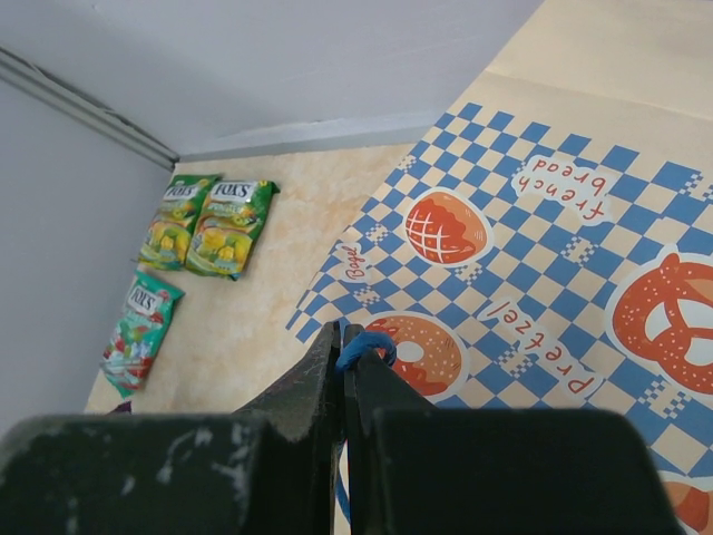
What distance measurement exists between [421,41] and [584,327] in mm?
333

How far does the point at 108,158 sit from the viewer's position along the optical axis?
30.07 inches

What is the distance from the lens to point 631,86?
8.49 inches

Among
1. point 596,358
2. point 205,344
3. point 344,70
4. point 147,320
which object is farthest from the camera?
point 147,320

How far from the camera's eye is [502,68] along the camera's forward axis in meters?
0.262

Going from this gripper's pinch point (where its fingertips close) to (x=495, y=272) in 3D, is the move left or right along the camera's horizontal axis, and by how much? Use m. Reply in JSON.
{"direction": "right", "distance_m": 0.067}

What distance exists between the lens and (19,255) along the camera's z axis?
67.8cm

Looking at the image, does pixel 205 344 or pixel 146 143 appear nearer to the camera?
pixel 205 344

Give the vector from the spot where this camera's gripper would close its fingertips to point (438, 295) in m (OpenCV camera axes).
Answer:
(0.041, -0.009, 0.052)

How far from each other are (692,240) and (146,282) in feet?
2.286

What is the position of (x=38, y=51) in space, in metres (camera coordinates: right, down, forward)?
(-0.455, -0.314, 0.619)

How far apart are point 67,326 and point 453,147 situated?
0.753m

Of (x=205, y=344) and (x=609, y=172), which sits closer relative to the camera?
(x=609, y=172)

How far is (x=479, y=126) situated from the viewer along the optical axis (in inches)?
9.93

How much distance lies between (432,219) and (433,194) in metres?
0.018

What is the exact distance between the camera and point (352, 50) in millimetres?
443

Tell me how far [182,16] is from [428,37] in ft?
0.880

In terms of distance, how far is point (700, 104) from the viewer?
19.6 cm

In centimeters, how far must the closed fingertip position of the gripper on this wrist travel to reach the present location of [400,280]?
7.1

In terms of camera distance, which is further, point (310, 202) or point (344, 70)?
point (310, 202)

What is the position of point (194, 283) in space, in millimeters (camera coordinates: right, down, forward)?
(-240, 18, 647)

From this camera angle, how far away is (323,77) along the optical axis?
19.65 inches

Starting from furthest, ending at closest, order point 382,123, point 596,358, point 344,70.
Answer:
point 382,123, point 344,70, point 596,358

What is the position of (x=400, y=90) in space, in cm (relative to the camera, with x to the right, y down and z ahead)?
(4.9, -20.0, 48.3)

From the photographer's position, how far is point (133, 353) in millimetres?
642

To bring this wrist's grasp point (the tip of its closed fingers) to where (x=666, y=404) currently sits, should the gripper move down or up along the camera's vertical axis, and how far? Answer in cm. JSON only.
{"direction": "down", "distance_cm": 2.5}

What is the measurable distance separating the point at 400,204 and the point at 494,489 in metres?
0.220
